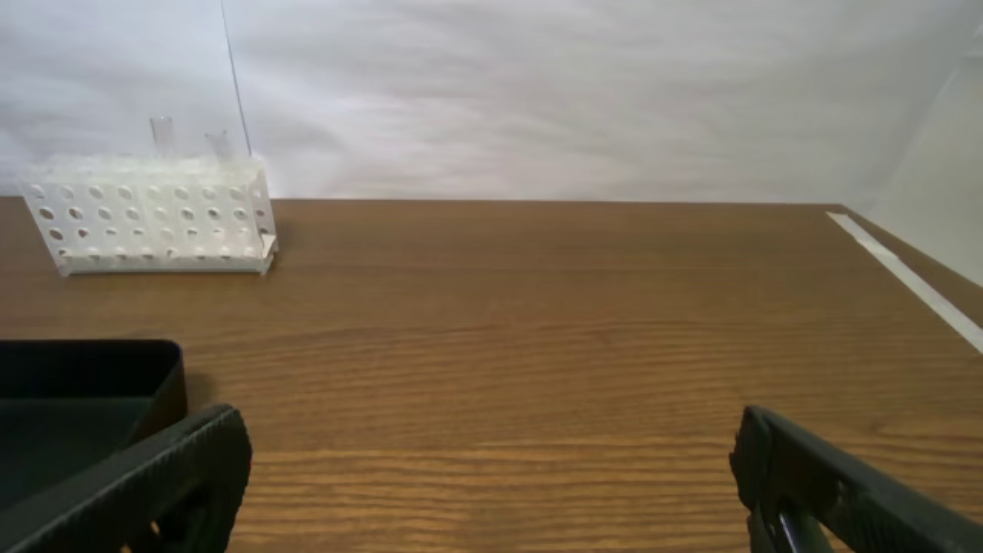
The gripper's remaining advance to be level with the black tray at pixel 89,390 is 5.6 inches.
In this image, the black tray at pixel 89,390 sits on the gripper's left.
